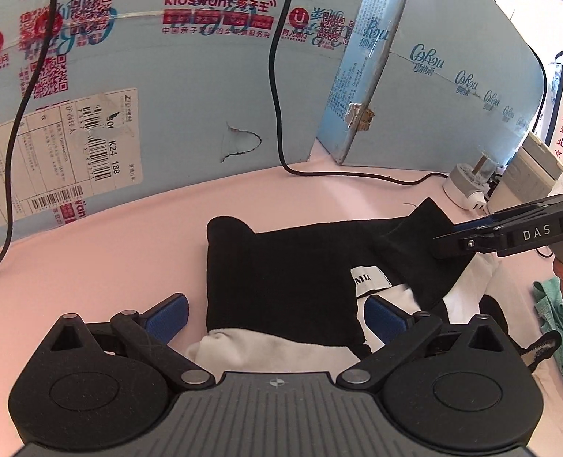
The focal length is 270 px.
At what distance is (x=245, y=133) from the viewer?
206 millimetres

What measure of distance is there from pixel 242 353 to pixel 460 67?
0.330 meters

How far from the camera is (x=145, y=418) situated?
4.2 centimetres

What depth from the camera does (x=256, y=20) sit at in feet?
0.445

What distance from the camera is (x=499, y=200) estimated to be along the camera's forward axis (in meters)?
0.329

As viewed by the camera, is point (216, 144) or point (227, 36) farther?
point (216, 144)

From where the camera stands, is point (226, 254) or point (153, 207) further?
point (153, 207)

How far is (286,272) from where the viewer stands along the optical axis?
0.579ft

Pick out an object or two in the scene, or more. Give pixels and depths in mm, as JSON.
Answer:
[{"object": "pink table", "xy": [101, 251], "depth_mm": 158}, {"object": "black-and-white garment", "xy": [284, 277], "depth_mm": 173}]

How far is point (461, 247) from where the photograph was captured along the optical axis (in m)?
0.188

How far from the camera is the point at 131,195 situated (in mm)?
186

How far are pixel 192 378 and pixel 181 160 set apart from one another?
16.9 centimetres

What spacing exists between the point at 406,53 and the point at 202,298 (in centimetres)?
26.0

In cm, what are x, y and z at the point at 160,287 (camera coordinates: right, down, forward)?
(-7.5, 3.6, 15.6)

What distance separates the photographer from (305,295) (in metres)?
0.168

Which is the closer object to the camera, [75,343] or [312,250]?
[75,343]

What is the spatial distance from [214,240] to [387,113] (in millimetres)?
209

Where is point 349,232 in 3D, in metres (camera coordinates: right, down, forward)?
(0.056, 0.003, 0.221)
